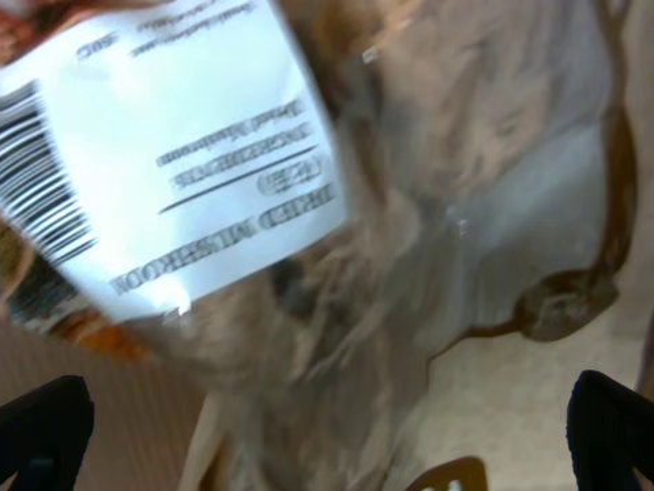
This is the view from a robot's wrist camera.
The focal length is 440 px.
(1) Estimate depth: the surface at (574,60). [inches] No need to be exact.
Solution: ~3in
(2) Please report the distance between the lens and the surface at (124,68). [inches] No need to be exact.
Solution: ~2in
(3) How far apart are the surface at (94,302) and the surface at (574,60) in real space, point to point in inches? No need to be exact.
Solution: ~4in
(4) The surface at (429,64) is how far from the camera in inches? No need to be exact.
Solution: ~3in
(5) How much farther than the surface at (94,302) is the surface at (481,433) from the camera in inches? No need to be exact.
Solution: ~3in
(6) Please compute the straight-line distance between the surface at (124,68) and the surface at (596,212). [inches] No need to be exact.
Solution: ~4in
